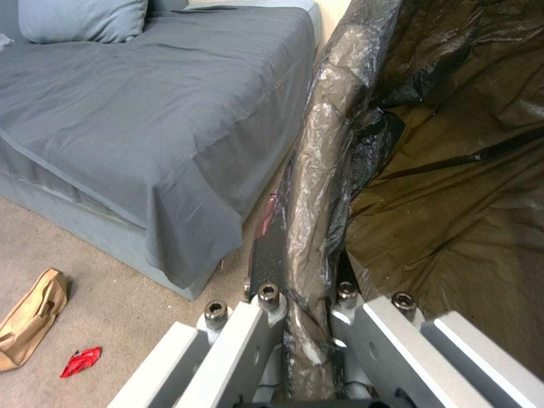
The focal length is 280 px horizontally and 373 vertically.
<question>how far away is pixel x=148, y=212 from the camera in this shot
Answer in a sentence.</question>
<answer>Pixel x=148, y=212 lies at roughly 40.8 centimeters from the camera.</answer>
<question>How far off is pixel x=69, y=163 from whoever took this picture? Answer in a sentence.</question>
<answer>The camera is separated from pixel x=69, y=163 by 45.9 centimeters.</answer>
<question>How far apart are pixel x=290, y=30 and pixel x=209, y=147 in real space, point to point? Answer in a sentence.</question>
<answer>The straight-line distance between pixel x=290, y=30 and pixel x=209, y=147 is 38.8 centimeters.</answer>
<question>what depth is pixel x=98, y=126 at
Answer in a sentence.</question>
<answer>From where the picture was taken, pixel x=98, y=126 is about 49.3 centimeters away.</answer>
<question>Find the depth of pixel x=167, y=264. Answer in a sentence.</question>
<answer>The depth of pixel x=167, y=264 is 44.6 centimeters.</answer>
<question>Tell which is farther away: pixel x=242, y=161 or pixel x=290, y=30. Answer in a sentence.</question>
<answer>Comparing pixel x=290, y=30 and pixel x=242, y=161, the more distant object is pixel x=290, y=30.</answer>
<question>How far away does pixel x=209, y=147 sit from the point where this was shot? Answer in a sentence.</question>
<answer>Relative to the camera, pixel x=209, y=147 sits at a depth of 45.5 centimeters.</answer>
